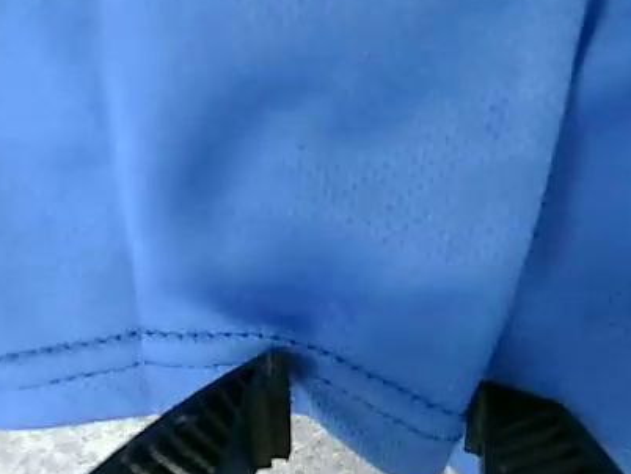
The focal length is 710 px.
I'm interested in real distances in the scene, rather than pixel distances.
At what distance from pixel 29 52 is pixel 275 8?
0.040 metres

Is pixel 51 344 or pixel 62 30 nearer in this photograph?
pixel 62 30

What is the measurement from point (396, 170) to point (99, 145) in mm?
48

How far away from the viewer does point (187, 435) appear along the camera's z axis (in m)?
0.105

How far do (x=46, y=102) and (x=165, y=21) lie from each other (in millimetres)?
27

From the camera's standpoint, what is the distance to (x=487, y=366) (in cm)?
12.1

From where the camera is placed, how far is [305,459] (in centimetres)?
15.6

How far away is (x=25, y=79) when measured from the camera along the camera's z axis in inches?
4.47

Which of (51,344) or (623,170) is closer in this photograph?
(623,170)

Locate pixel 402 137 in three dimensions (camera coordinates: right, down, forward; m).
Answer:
(0.013, -0.015, 0.108)

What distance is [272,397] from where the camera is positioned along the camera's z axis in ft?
0.392

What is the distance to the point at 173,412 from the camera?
0.109 m

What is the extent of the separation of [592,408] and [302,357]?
0.168ft

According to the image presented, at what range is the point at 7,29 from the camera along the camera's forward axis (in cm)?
11.0

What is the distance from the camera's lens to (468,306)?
0.116 meters

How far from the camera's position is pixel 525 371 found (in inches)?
4.85

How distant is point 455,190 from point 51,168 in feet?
0.219

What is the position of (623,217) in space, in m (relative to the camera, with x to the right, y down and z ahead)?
(0.049, -0.003, 0.113)

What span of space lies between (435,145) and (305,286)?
3.4cm

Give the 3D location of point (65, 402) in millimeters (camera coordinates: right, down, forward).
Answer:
(-49, 32, 138)
